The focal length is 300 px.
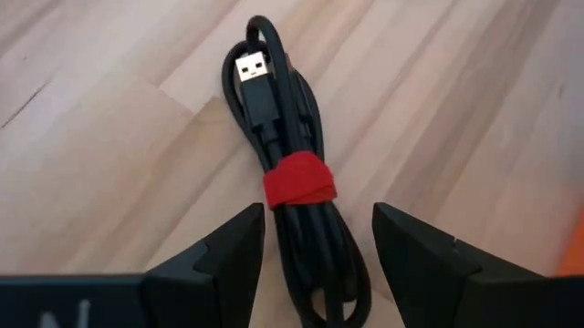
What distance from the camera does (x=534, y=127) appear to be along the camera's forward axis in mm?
151

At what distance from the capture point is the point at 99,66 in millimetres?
136

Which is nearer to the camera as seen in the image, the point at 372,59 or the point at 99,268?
the point at 99,268

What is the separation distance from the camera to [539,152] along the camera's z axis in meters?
0.148

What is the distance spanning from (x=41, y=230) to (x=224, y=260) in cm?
10.1

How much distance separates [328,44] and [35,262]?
0.524 ft

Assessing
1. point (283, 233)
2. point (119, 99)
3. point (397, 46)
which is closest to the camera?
point (283, 233)

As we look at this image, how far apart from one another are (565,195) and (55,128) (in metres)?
0.240

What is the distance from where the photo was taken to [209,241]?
0.246 feet

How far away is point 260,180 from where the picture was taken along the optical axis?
13.1 centimetres

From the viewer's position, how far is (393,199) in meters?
0.135

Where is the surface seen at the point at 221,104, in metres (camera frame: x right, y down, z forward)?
(-0.034, -0.029, 0.138)

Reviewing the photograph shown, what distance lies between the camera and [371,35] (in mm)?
155

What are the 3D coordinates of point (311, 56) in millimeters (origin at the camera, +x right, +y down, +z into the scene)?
(9, -56, 148)

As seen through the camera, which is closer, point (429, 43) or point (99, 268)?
point (99, 268)

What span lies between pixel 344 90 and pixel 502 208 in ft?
0.308

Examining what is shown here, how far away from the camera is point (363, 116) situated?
0.143m
